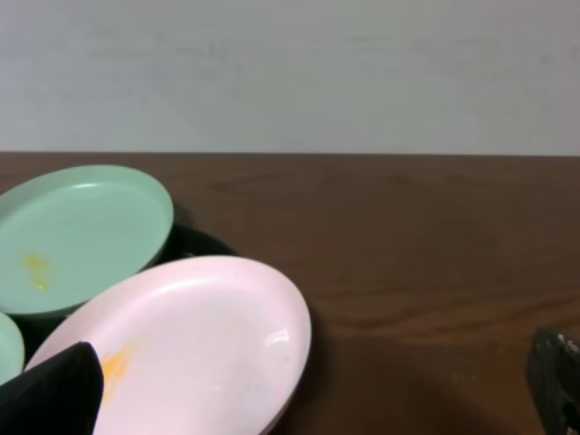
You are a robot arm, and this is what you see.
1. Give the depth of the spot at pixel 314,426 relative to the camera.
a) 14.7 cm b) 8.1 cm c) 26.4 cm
c
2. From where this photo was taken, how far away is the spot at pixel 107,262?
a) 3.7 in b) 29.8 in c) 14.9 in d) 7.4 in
c
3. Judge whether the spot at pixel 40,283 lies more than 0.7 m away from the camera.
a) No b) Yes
a
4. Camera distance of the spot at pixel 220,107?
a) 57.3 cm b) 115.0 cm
a
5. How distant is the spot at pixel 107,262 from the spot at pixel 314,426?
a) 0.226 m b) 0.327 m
a
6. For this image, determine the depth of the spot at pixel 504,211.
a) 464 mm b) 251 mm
a
